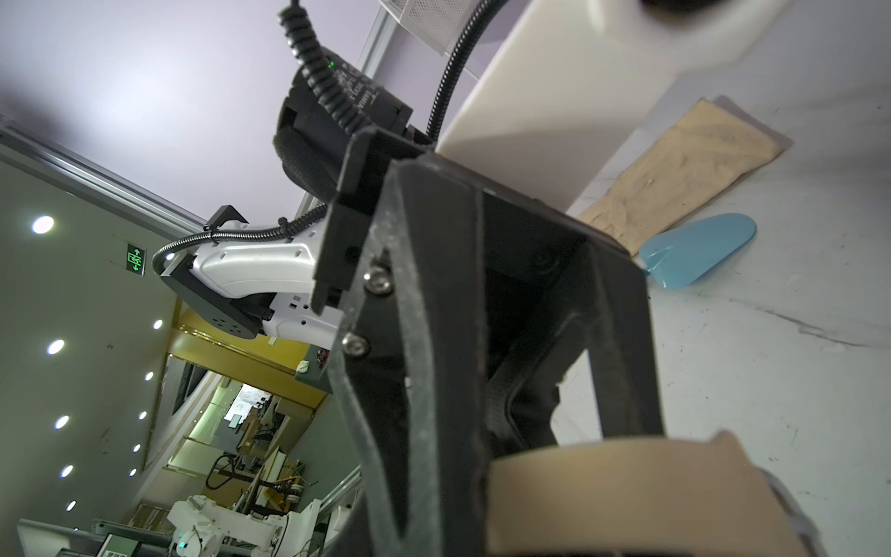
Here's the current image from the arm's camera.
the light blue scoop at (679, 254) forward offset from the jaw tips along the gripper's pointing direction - 22cm.
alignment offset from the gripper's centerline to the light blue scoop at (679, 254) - 23cm to the right, 3cm down.
